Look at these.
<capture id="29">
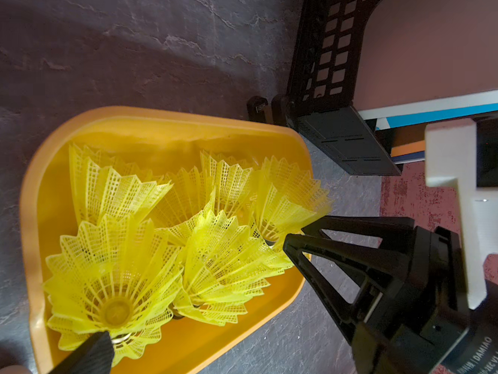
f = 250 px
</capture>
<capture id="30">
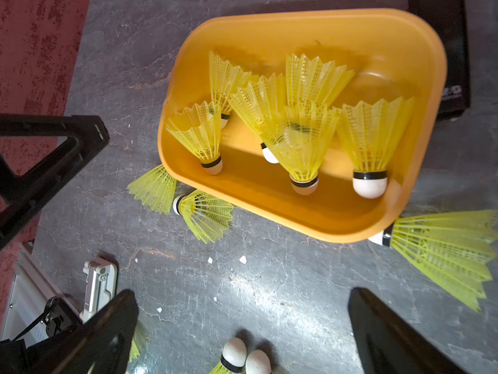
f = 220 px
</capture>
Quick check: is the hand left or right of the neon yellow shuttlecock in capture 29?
right
